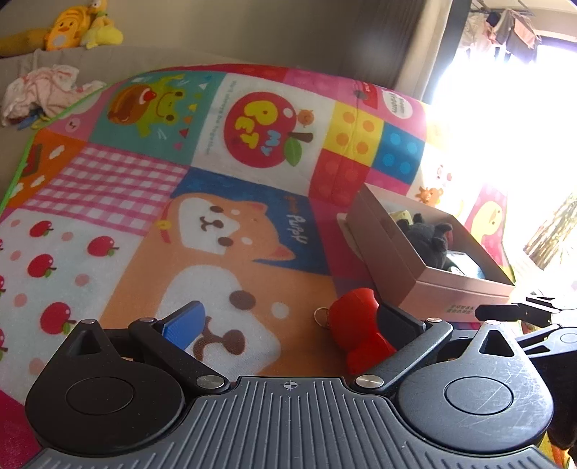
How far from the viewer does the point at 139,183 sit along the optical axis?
31.9 cm

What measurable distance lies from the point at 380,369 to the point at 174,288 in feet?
0.610

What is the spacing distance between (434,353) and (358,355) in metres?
0.109

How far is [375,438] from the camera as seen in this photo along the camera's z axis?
0.129ft

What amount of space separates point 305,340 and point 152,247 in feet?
0.535

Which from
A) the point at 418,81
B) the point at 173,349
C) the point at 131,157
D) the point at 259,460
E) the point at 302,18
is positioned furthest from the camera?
the point at 302,18

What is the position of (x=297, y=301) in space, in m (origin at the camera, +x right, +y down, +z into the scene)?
(0.007, 0.057, 0.241)

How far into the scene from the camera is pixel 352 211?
388 millimetres

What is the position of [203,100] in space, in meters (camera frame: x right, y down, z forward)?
(-0.141, -0.228, 0.388)

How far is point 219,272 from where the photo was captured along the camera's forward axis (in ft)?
0.785

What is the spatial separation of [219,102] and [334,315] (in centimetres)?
37.4

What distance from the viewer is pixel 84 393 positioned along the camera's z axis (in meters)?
0.043

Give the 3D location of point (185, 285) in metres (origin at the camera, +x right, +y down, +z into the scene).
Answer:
(-0.087, 0.039, 0.213)

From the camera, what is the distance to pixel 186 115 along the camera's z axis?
38.4cm

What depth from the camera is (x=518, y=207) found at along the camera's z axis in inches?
22.40

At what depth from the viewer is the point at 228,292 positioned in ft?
0.733

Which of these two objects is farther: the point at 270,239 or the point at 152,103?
the point at 152,103

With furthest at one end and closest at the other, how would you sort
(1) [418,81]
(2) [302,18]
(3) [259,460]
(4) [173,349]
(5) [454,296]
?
(2) [302,18], (1) [418,81], (5) [454,296], (4) [173,349], (3) [259,460]

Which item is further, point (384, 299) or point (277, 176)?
point (277, 176)

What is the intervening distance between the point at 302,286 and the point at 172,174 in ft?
0.839

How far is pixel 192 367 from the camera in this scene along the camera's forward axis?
2.58 inches

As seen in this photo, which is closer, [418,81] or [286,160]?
[286,160]

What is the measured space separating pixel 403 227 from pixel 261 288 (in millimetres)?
177
